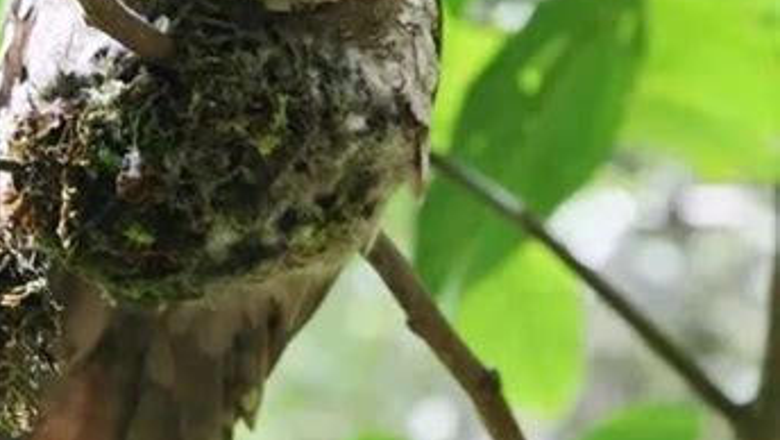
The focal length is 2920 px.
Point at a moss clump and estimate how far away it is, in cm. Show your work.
Position in the image: (200, 159)
Edge pixels: (14, 209), (391, 114)
Size in pixels = √((391 - 14)² + (209 - 114)²) = 389 px
Real size ≈ 8.8 cm
Distance = focal length × real size / size in pixels = 2920 × 8.8 / 389 = 66.1 cm
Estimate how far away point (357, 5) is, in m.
0.69
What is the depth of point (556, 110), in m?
0.86
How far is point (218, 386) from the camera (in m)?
0.80
